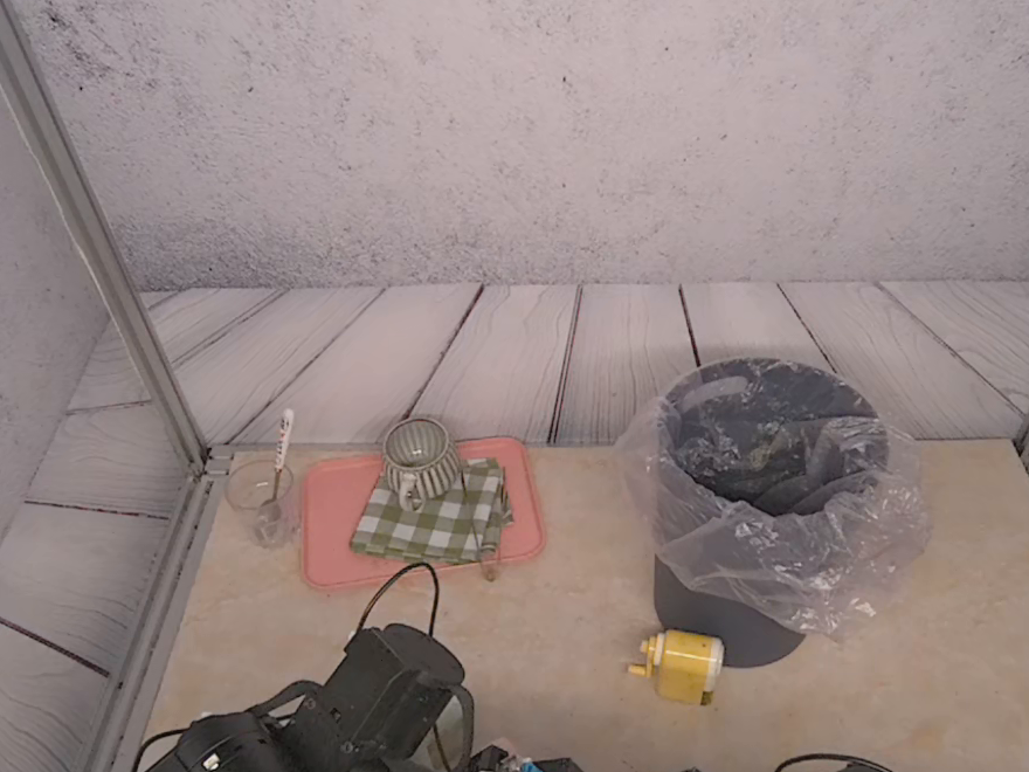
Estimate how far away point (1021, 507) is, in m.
1.187
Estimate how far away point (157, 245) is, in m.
1.033
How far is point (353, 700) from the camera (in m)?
0.490
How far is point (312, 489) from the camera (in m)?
1.192
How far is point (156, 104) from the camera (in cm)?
91.4
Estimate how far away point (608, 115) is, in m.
0.926
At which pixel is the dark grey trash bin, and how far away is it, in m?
(767, 470), 0.974 m
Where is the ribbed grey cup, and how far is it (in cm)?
(422, 467), 111.2 cm
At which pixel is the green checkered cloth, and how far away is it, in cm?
(469, 522), 113.2 cm
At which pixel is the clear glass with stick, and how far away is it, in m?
(264, 487), 1.126 m
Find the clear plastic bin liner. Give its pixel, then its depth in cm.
(774, 477), 99.1 cm
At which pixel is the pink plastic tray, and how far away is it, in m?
(337, 488), 1.188 m
